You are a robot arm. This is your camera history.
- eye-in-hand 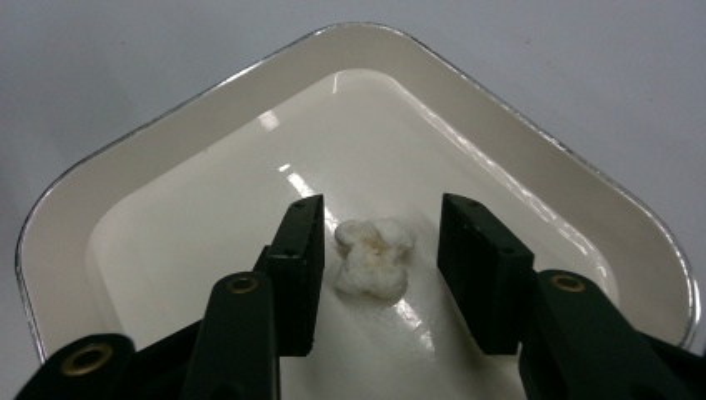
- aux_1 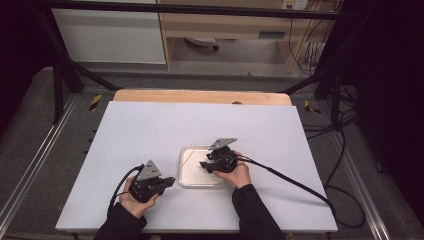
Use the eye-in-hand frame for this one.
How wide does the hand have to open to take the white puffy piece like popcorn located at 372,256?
The white puffy piece like popcorn located at 372,256: about 0.019 meters.
